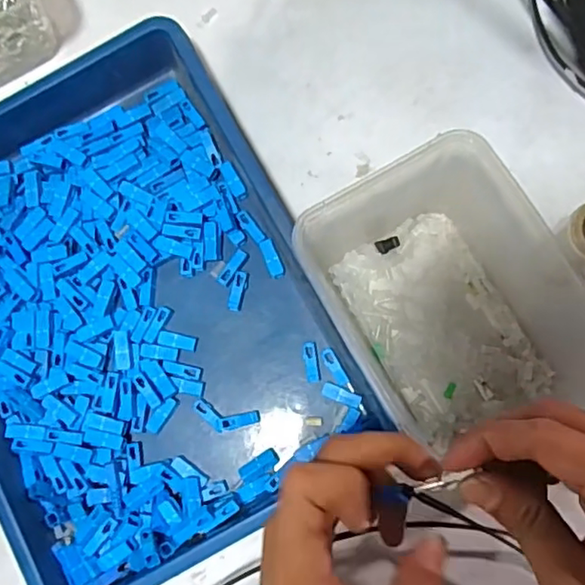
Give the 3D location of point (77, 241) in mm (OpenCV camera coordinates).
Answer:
(-142, -33, 397)

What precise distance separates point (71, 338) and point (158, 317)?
0.187 ft

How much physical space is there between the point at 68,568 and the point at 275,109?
1.068 feet

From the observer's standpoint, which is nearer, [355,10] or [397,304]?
[397,304]

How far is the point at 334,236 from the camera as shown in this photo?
1.274 feet

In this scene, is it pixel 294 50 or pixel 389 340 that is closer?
pixel 389 340

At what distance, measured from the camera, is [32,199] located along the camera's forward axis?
40.6 centimetres

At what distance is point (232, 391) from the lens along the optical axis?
1.254ft

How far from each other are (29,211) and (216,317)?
14.4 centimetres

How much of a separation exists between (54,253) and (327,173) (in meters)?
0.189

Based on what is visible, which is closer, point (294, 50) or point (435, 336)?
point (435, 336)

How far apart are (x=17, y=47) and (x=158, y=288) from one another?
203mm

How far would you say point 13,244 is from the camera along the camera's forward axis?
0.399 meters

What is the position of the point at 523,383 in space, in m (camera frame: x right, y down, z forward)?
(0.141, 0.056, 0.362)

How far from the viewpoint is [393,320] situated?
1.260ft

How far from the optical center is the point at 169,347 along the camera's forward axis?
1.264ft

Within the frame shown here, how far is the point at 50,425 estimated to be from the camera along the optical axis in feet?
1.238

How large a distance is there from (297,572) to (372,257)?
21.2cm

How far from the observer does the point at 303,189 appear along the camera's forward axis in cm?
41.1

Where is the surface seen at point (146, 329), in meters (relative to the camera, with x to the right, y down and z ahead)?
(-0.095, 0.025, 0.389)

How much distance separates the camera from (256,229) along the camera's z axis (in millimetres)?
397
